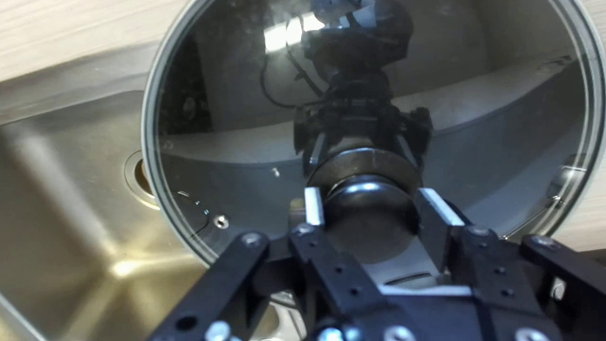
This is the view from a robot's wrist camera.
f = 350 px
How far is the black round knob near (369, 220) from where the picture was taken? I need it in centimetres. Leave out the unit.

16

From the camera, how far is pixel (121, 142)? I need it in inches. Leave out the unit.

22

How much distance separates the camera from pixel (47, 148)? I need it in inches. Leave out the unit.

22

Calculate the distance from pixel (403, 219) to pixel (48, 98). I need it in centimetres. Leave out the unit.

33

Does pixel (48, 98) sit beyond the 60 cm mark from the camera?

no

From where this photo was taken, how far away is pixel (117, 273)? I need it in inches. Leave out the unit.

27

